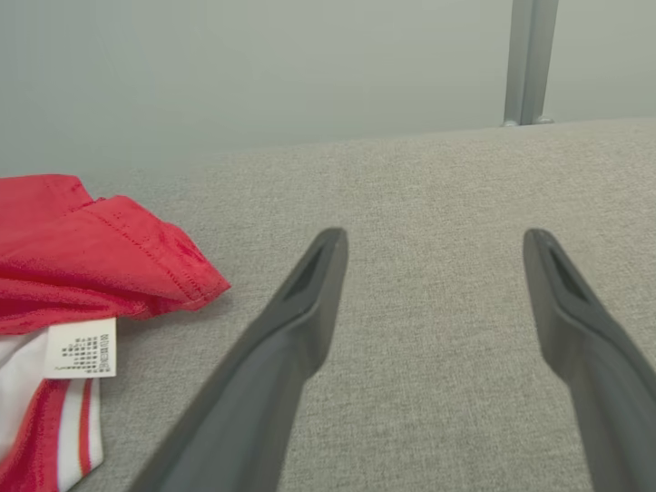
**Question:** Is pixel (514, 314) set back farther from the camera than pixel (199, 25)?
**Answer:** No

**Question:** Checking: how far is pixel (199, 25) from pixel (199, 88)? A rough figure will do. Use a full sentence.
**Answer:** The vector from pixel (199, 25) to pixel (199, 88) has a length of 0.09 metres.

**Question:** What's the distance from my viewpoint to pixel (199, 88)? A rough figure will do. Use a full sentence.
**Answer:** The distance between the camera and pixel (199, 88) comes out to 0.68 metres.

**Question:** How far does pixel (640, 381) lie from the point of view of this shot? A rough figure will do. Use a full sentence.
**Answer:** Seen from the camera, pixel (640, 381) lies at a depth of 0.06 metres.

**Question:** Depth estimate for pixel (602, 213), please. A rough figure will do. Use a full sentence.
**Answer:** From where the picture was taken, pixel (602, 213) is about 0.26 metres away.

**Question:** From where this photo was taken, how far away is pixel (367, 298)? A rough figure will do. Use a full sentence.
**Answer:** Seen from the camera, pixel (367, 298) lies at a depth of 0.24 metres.

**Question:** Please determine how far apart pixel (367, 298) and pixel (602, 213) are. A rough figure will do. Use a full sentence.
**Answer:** The straight-line distance between pixel (367, 298) and pixel (602, 213) is 0.16 metres.

